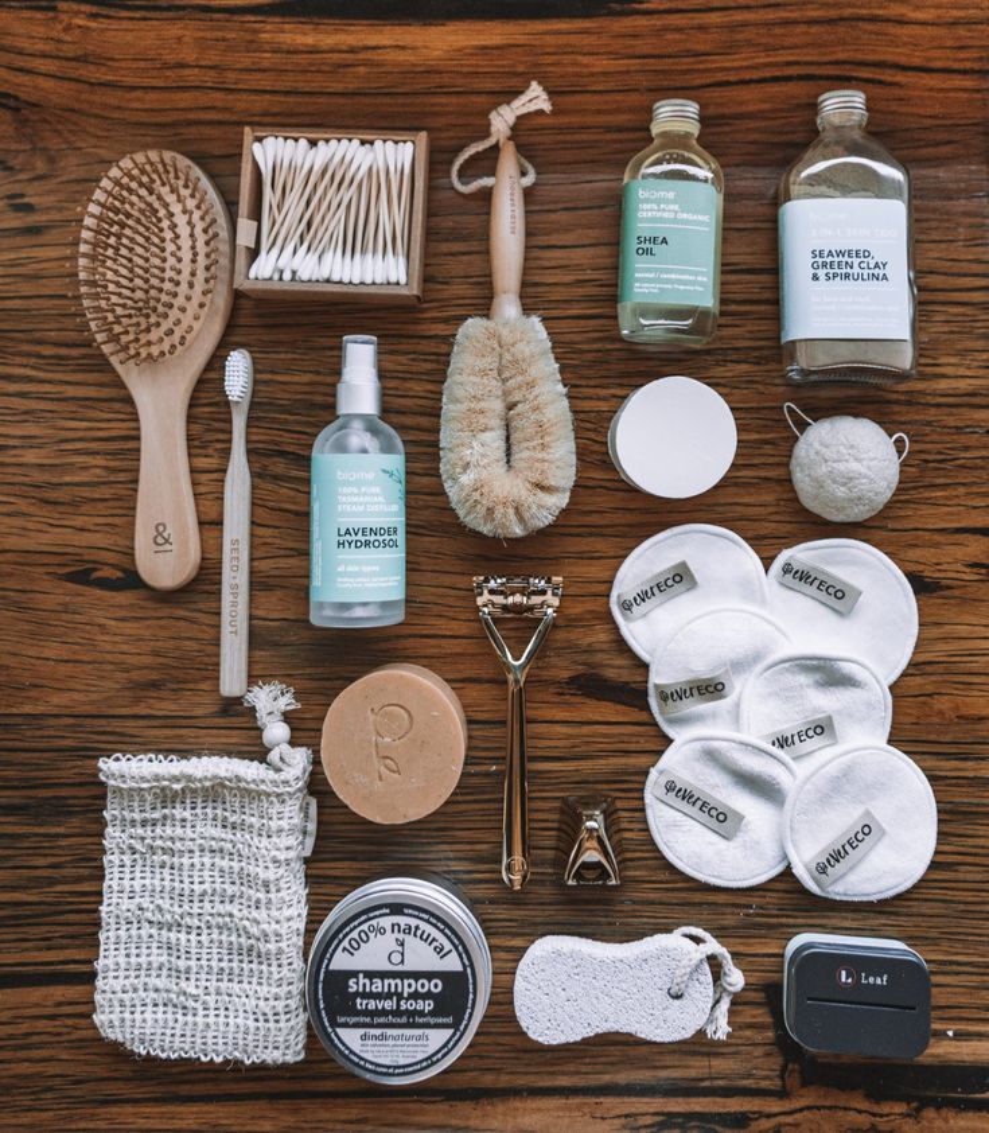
[INFO] the sisal soap saver bag grip opening: 4.3 inches
[INFO] which bigger the sisal soap saver bag vs the bamboo hairbrush: the bamboo hairbrush
[INFO] the bamboo toothbrush width across: 0.5 inches
